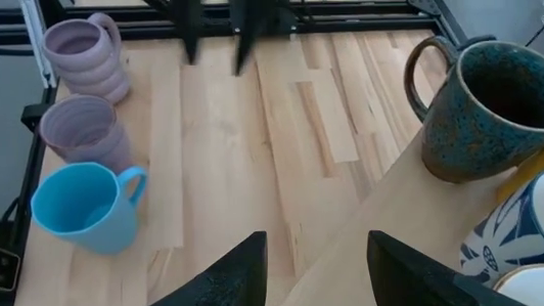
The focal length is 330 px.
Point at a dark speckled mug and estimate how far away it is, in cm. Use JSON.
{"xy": [504, 106], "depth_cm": 31.8}
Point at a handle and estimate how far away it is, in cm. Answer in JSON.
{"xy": [134, 172], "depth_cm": 39.0}
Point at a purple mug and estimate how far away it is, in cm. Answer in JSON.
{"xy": [82, 49], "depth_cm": 49.0}
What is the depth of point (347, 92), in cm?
60.0
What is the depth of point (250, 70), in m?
0.60
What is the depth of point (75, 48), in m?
0.48
